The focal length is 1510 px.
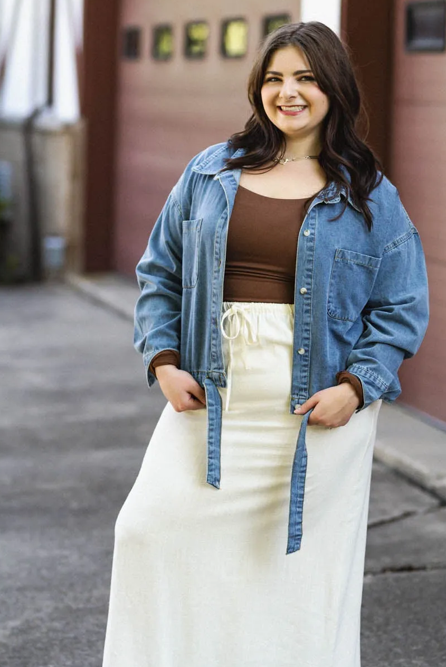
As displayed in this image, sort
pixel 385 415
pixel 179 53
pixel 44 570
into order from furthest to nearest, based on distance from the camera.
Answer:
1. pixel 179 53
2. pixel 385 415
3. pixel 44 570

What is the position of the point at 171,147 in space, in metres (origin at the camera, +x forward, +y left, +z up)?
(11.15, 0.38, 1.39)

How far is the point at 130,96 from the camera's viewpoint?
12287 millimetres

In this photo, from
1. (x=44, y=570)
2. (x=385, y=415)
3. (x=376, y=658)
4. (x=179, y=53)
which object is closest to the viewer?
(x=376, y=658)

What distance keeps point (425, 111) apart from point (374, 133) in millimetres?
406

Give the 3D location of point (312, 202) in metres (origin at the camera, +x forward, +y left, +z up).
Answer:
(3.40, -0.20, 0.30)

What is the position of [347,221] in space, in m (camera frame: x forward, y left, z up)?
(3.40, -0.28, 0.25)

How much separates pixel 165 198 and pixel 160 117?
0.68 m

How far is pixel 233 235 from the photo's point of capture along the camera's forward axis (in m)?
3.42

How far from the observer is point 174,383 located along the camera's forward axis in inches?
135

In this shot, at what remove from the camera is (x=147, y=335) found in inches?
139

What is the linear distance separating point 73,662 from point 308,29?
198cm

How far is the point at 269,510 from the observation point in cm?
347

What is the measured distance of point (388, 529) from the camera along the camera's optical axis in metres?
5.65

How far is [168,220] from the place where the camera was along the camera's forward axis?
3.57 m

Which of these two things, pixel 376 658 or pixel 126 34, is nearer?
pixel 376 658

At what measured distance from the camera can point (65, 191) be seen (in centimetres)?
1266

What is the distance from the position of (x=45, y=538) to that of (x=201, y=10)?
592cm

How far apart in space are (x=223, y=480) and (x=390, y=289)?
1.91ft

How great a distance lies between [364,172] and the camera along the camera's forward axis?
347cm

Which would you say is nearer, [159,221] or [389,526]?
[159,221]

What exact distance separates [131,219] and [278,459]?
879 centimetres

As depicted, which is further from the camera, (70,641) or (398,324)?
(70,641)
